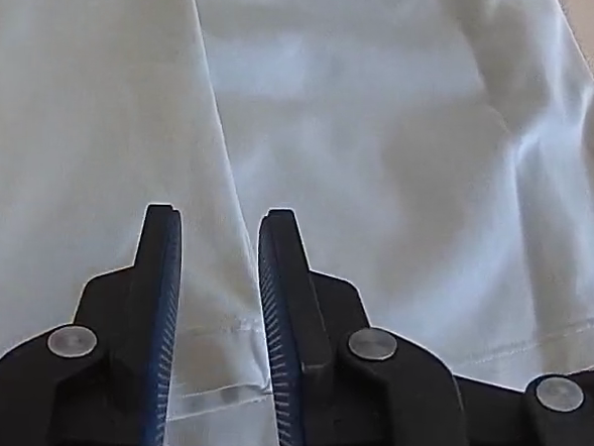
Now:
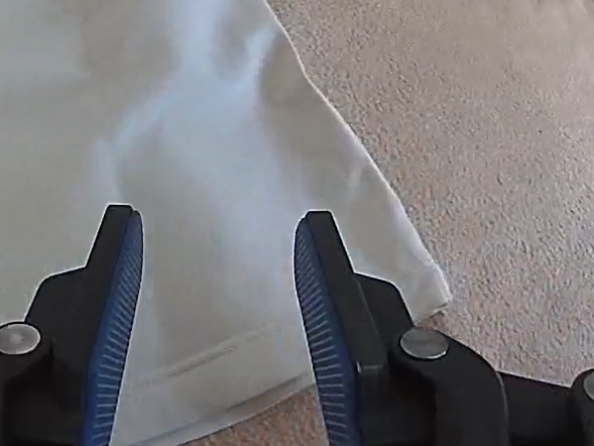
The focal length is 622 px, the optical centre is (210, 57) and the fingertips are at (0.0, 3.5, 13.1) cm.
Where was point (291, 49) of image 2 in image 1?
out of view
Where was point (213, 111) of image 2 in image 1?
[563, 146]
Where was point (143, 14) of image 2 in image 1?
[525, 47]
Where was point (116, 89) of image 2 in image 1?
[509, 109]
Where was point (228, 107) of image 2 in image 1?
[569, 145]
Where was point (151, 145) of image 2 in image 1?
[533, 164]
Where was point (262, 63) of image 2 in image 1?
[586, 113]
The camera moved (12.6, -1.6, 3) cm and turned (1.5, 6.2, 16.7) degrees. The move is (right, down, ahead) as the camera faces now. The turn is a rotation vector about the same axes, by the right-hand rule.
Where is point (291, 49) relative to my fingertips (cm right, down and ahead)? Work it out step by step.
Same point in image 1: out of view, so can't triangulate
Estimated depth ≈ 23.5 cm
Right of the camera = (x - centre x) * depth / focal length = (291 - 210) * 23.5 / 622 = 3.1 cm
Down from the camera = (y - centre y) * depth / focal length = (49 - 57) * 23.5 / 622 = -0.3 cm
From the fingertips = (right, down, depth) - fingertips = (3.1, -0.3, 23.5) - (0.0, 3.5, 13.1) = (3.1, -3.8, 10.4) cm
If I closed now, would that point be between the fingertips? no
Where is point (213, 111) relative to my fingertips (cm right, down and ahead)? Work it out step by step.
Same point in image 1: (563, 146)
Lens distortion: too large to triangulate
Estimated depth ≈ 20.9 cm
Right of the camera = (x - centre x) * depth / focal length = (213 - 210) * 20.9 / 622 = 0.1 cm
Down from the camera = (y - centre y) * depth / focal length = (111 - 57) * 20.9 / 622 = 1.8 cm
From the fingertips = (right, down, depth) - fingertips = (0.1, 1.8, 20.9) - (0.0, 3.5, 13.1) = (0.1, -1.7, 7.8) cm
If I closed now, would that point be between the fingertips? no
